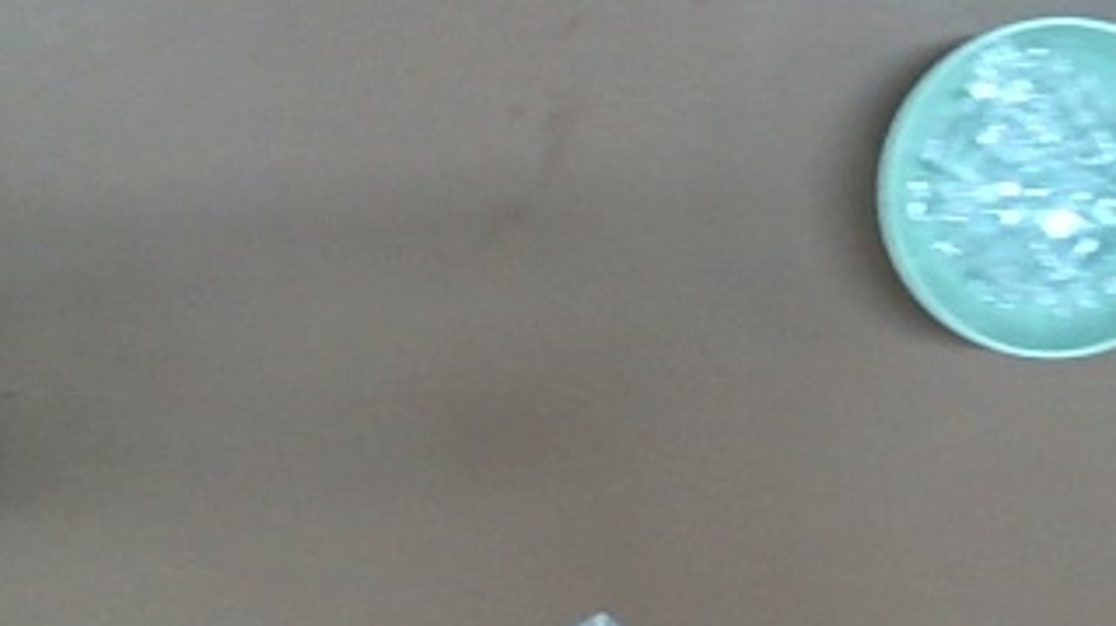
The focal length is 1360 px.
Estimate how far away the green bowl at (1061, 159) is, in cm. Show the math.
Actual size ≈ 13.5 cm
Edges: (1058, 19), (1058, 354)
Size in pixels = 354 - 19 = 335 px
Distance from the camera = focal length · actual size / size in pixels = 1360 · 13.5 / 335 = 54.8 cm
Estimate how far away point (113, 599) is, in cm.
65.1
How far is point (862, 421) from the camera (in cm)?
60.5
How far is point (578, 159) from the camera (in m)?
0.60
